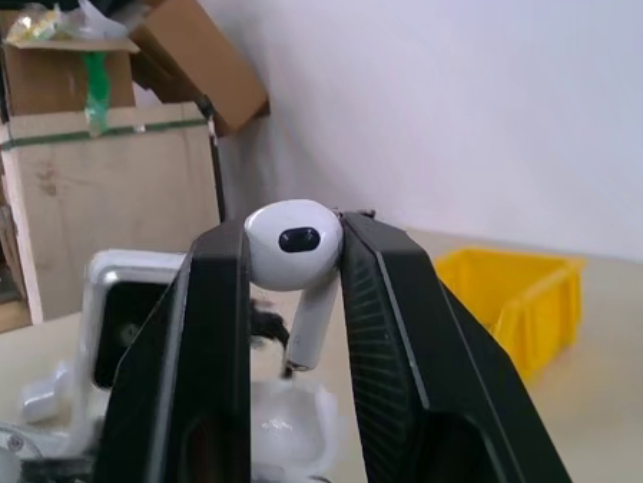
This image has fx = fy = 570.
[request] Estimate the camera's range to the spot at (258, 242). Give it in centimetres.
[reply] 9.7cm
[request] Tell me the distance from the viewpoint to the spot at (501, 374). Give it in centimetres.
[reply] 6.7cm
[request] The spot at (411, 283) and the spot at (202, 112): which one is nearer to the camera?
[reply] the spot at (411, 283)
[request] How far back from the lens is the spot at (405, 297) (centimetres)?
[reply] 7.2cm
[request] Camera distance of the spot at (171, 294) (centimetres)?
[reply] 7.2cm
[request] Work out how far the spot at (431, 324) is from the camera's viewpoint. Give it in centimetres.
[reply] 6.9cm
